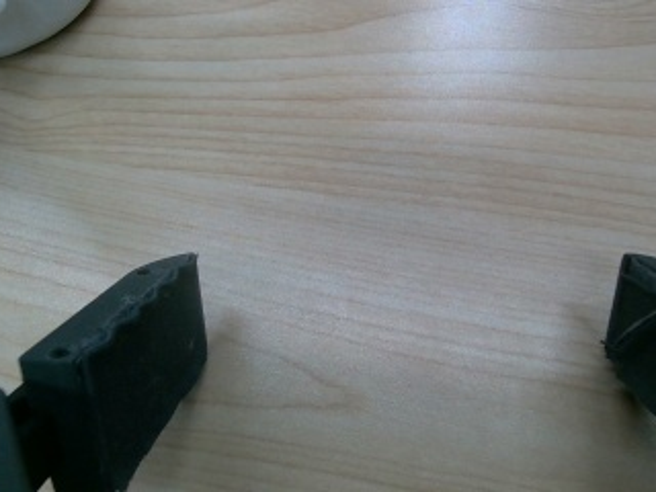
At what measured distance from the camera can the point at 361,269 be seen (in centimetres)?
10.7

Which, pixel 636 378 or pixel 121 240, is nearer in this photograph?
pixel 636 378

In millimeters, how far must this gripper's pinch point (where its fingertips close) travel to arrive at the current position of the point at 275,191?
41

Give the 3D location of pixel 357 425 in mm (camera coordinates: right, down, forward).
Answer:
(6, 37, 92)

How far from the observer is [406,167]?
12.0 cm

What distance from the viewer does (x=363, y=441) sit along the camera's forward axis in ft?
0.299

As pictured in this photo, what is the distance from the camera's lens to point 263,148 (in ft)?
0.414

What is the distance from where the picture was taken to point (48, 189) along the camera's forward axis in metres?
0.125

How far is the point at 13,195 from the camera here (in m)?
0.125

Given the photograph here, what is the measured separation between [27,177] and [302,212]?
0.251 ft

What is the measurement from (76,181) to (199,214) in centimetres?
3.7

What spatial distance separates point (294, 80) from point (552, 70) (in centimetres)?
8.0

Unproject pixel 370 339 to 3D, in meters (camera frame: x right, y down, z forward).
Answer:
(0.010, 0.021, 0.100)

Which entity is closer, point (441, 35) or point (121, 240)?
point (121, 240)

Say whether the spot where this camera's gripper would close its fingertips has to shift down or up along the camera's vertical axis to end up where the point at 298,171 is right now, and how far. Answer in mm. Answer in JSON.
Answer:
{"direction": "up", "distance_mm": 29}

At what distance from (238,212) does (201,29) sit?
0.241 ft

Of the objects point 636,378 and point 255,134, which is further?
point 255,134

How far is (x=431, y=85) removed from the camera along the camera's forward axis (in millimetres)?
133

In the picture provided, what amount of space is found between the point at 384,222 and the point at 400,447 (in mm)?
53

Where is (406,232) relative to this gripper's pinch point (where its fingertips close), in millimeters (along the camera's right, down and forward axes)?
(1, -12, 0)

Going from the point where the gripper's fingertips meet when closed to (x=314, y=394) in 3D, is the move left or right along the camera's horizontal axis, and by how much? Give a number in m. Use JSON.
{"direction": "left", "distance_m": 0.022}

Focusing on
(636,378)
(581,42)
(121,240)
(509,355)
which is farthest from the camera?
(581,42)

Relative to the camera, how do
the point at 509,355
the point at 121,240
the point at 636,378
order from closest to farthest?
the point at 636,378 → the point at 509,355 → the point at 121,240

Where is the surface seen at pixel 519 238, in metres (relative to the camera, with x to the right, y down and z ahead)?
(0.048, -0.002, 0.108)

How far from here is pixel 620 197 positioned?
4.36 inches

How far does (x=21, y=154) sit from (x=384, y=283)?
0.108m

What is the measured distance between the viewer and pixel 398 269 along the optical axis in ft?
0.350
